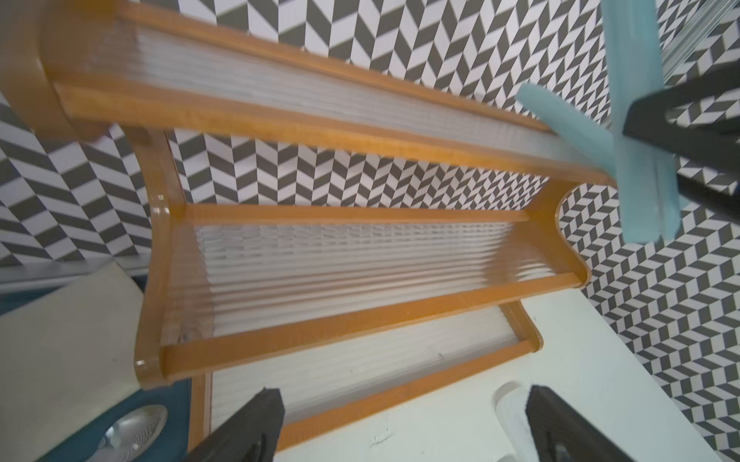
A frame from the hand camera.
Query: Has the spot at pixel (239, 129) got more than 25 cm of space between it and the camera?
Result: no
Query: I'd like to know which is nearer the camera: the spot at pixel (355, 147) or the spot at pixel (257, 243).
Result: The nearer one is the spot at pixel (355, 147).
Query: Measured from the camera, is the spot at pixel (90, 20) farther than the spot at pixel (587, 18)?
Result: no
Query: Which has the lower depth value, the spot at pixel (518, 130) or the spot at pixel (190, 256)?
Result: The closer one is the spot at pixel (190, 256).
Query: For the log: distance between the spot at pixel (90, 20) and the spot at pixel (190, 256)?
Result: About 13.9 cm, straight-line.
